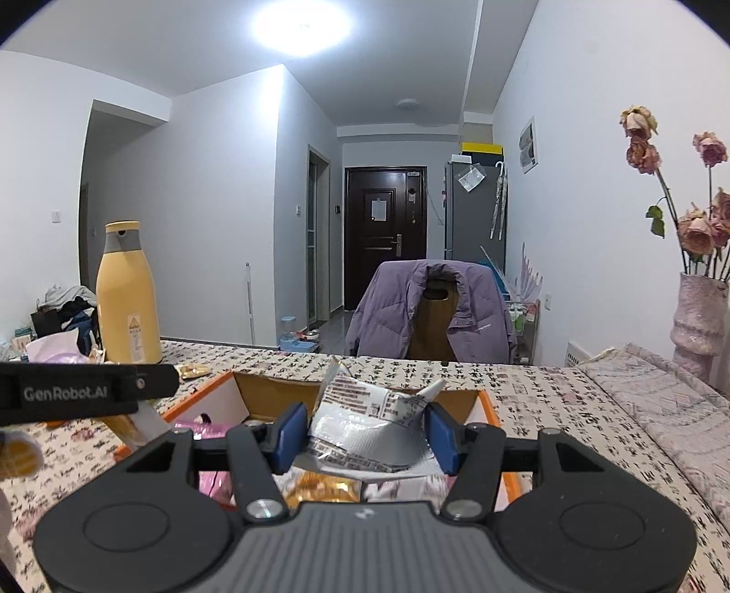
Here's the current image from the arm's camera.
Query: i need the depth for the spot at (391, 159)
[m] Round it.
Result: 4.4 m
Query: Which of the spot at (242, 442) and the spot at (442, 137) is the camera farther from?
Result: the spot at (442, 137)
Query: camera to the spot at (169, 120) distance pls
[m] Round it.
Result: 2.6 m
Query: Which one is more distant from the lens: the spot at (338, 54) or the spot at (292, 293)?
Result: the spot at (292, 293)
